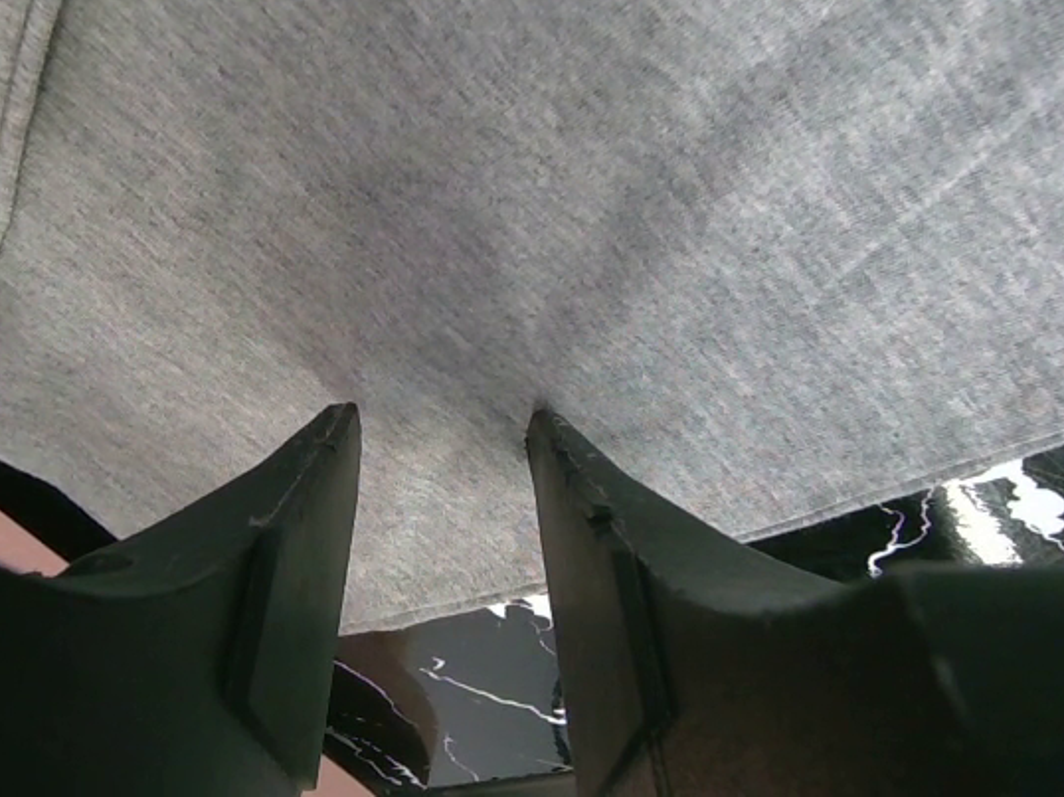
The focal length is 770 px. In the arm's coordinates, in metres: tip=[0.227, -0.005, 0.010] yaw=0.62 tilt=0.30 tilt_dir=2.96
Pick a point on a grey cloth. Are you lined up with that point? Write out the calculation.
Grey cloth: pixel (683, 145)
Going straight down, the gripper lands at: (451, 413)
Offset right in the image ≈ 0.034 m
Offset up in the image ≈ 0.061 m
Image right, in the arm's axes = (cos(yaw), sin(yaw)) = (cos(0.62), sin(0.62)) = (0.814, 0.581)
Image up, in the arm's axes = (-sin(yaw), cos(yaw)) = (-0.581, 0.814)
Move = offset right × image right + offset up × image up = 0.034 × (0.814, 0.581) + 0.061 × (-0.581, 0.814) = (-0.008, 0.069) m
New position = tip + move = (0.227, -0.005) + (-0.008, 0.069) = (0.219, 0.064) m
Distance to move = √((-0.008)² + 0.069²) = 0.069 m
Lined up (within 0.02 m)? 0.069 ≥ 0.02, so no
